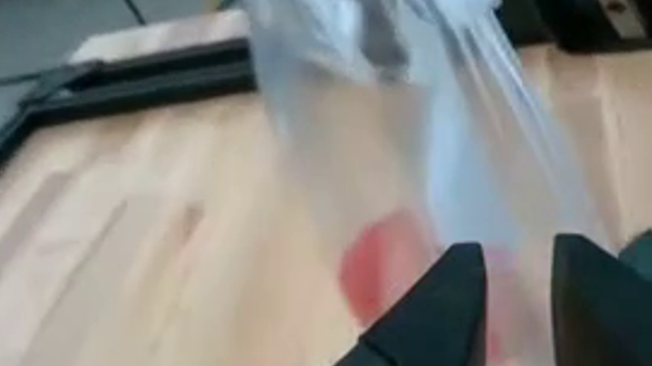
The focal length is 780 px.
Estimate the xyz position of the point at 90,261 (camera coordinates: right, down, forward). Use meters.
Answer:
(-0.159, 0.053, 0.575)

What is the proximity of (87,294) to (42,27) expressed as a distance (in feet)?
12.000

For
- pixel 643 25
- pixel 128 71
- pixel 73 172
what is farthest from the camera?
pixel 128 71

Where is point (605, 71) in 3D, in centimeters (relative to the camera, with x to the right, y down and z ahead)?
(21.0, -8.4, 56.0)

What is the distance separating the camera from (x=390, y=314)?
3.13 inches

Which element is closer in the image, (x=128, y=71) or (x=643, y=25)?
(x=643, y=25)

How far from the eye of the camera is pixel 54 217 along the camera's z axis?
637 millimetres

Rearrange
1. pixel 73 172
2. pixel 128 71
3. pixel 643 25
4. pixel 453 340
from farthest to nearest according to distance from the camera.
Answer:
pixel 128 71, pixel 73 172, pixel 643 25, pixel 453 340

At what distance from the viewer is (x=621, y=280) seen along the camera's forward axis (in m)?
0.085

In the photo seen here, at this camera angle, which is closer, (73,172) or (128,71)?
(73,172)

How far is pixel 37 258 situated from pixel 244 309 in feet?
0.648

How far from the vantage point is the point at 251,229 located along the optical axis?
0.542 m

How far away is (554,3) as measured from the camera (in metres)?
0.248

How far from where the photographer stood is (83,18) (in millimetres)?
3847

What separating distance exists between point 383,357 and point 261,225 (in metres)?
0.475

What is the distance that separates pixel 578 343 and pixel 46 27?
4.106 meters

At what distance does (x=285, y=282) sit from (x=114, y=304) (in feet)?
0.380

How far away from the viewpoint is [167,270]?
0.538m

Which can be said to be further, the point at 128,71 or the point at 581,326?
the point at 128,71

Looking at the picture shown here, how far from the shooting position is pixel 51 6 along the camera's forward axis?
4125mm

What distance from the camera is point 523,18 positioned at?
613 millimetres

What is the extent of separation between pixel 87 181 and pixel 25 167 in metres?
0.091

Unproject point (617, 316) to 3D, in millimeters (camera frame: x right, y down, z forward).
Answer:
(30, 14, 76)
